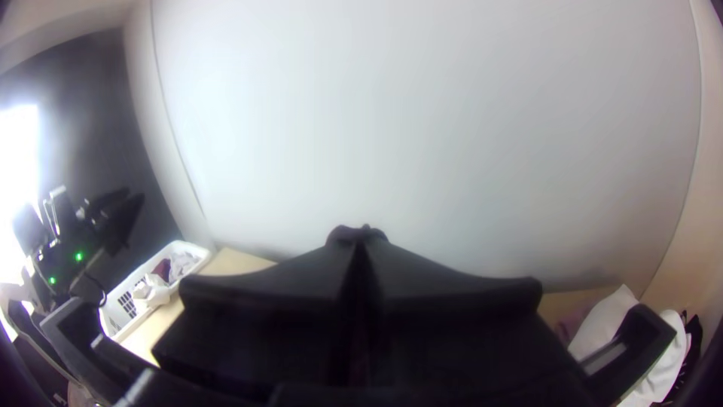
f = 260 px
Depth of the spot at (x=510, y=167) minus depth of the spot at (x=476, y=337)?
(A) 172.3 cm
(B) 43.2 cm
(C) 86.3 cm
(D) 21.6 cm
(B) 43.2 cm
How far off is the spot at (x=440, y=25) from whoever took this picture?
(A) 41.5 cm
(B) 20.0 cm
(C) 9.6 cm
(A) 41.5 cm
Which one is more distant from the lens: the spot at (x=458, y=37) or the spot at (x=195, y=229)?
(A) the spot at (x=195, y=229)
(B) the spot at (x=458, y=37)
(A) the spot at (x=195, y=229)
